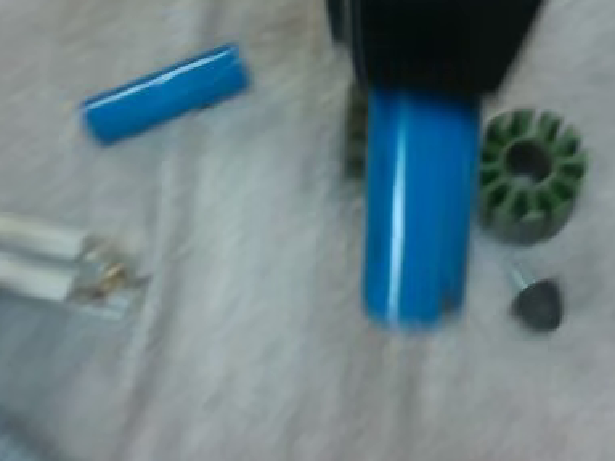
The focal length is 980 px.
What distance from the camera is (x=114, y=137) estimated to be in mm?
385

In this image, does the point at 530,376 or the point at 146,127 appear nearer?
the point at 530,376

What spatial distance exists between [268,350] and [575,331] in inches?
4.45

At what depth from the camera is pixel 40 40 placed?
410mm

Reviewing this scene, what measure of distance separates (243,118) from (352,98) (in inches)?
2.01

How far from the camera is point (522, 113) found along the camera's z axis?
33.6cm

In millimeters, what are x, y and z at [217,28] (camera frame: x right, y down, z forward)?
(-36, -81, 401)

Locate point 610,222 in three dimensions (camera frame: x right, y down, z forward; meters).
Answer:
(0.113, -0.003, 0.359)

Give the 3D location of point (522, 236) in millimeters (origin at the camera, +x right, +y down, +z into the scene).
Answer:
(78, 2, 349)

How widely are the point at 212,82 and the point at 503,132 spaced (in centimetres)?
11.5

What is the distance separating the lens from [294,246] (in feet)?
1.224

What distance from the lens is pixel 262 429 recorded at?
356 mm

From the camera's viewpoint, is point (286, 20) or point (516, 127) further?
point (286, 20)

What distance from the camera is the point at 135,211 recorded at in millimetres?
385

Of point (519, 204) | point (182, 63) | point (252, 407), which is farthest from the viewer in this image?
point (182, 63)

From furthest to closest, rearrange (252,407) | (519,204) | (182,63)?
(182,63) > (252,407) > (519,204)

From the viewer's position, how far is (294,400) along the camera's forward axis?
14.07 inches

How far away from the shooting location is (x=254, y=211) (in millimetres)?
379

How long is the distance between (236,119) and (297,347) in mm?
94

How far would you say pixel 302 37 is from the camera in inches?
15.55

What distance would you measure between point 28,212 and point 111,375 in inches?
2.88

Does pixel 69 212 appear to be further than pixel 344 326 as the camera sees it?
Yes

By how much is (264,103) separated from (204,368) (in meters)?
0.106
